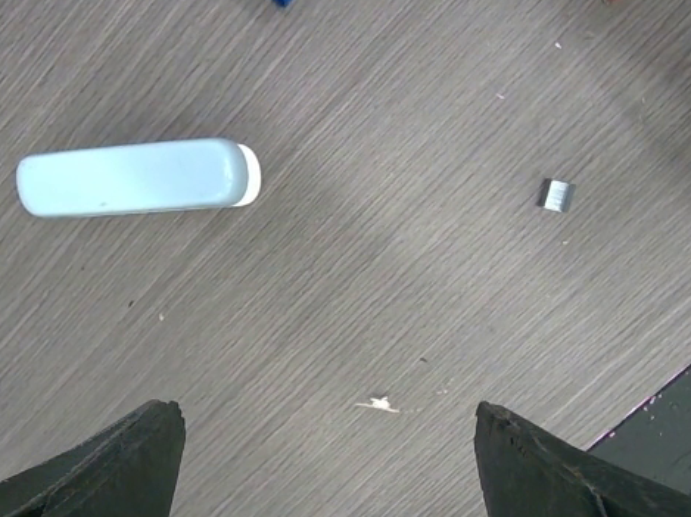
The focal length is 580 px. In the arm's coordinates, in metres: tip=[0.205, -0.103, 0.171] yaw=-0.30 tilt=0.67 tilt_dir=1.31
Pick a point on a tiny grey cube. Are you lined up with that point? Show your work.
Tiny grey cube: pixel (554, 193)
Going straight down, the gripper lands at: (337, 314)
Error right in the picture ≈ 0.109 m
Error up in the picture ≈ 0.062 m
Picture right, in the arm's axes = (cos(yaw), sin(yaw)) = (cos(-0.30), sin(-0.30)) = (0.955, -0.296)
Picture up, in the arm's axes = (-sin(yaw), cos(yaw)) = (0.296, 0.955)
Move = error right * picture right + error up * picture up = 0.109 * (0.955, -0.296) + 0.062 * (0.296, 0.955) = (0.122, 0.027) m
Target = tip + move = (0.205, -0.103) + (0.122, 0.027) = (0.327, -0.076) m
Distance to move = sqrt(0.122^2 + 0.027^2) = 0.125 m
Lined up (within 0.02 m)? 0.125 >= 0.02, so no
